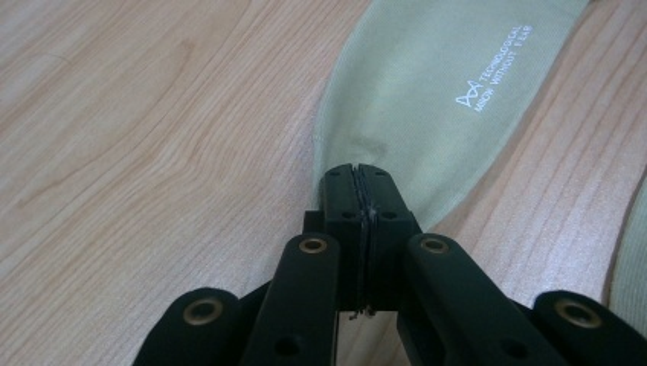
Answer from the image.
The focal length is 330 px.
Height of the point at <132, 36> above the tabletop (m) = 0.000
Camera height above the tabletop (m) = 0.108
